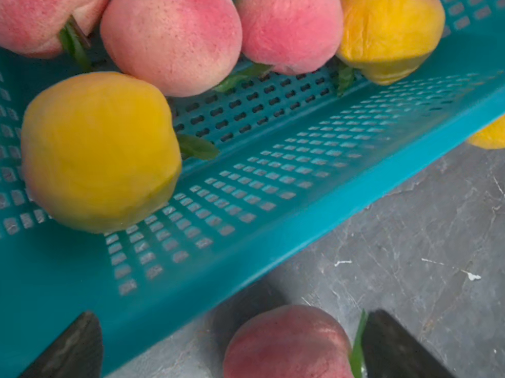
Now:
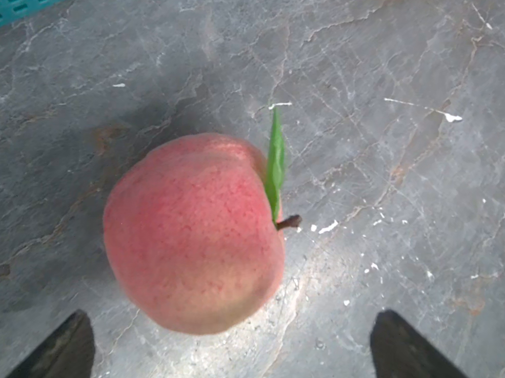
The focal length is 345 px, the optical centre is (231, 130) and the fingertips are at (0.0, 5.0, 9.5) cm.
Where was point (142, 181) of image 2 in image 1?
[267, 357]
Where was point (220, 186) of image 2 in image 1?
out of view
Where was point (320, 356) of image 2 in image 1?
out of view
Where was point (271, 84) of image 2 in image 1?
[338, 245]
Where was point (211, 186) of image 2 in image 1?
[325, 377]
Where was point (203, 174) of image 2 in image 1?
[317, 364]
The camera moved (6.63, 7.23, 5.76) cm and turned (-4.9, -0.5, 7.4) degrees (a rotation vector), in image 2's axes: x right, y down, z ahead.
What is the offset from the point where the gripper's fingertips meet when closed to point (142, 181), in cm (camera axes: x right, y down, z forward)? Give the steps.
In image 1: (267, 357)
Lens distortion: small
With the camera's turn undone = (267, 357) rotated by (4.9, 0.5, -7.4) degrees = (294, 311)
Disparity in x = 294 - 142 = 152 px
Pixels from centre = 294 - 231 = 63 px
Depth = (focal length * move right - pixels from centre * move ahead) / disparity = (345 * 6.63 - 63 * 5.76) / 152 = (2287.35 - 362.88) / 152 = 1924.47 / 152 = 12.7 cm
Right of the camera ≈ -3.3 cm
Down from the camera ≈ 1.7 cm
Offset = (right, down, depth) - fingertips = (-3.3, 1.7, 12.7) - (0.0, 5.0, 9.5) = (-3.3, -3.3, 3.2) cm
Between the fingers? no
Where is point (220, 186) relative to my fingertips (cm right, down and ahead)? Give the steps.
In image 1: out of view, so can't triangulate
Estimated depth ≈ 11.7 cm
Right of the camera = (x - centre x) * depth / focal length = (220 - 231) * 11.7 / 345 = -0.4 cm
Down from the camera = (y - centre y) * depth / focal length = (186 - 130) * 11.7 / 345 = 1.9 cm
Offset = (right, down, depth) - fingertips = (-0.4, 1.9, 11.7) - (0.0, 5.0, 9.5) = (-0.4, -3.1, 2.2) cm
Between the fingers? no
